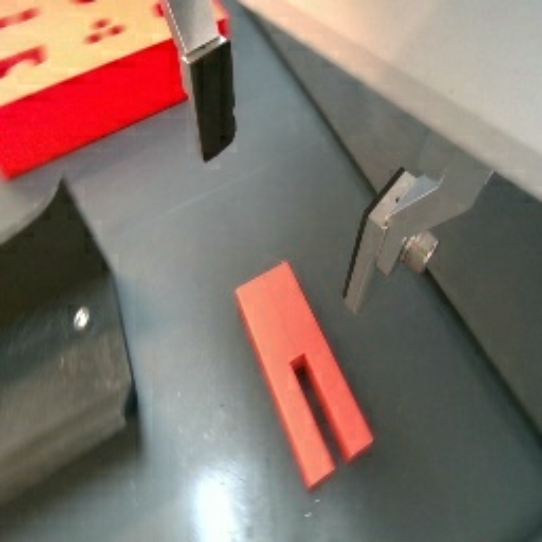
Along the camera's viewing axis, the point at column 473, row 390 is 20 cm out.
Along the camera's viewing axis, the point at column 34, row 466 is 16 cm out.
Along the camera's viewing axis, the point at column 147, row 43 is 29 cm out.
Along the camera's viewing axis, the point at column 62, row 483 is 19 cm out.
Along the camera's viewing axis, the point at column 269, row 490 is 18 cm out.
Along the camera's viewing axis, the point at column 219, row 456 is 19 cm out.
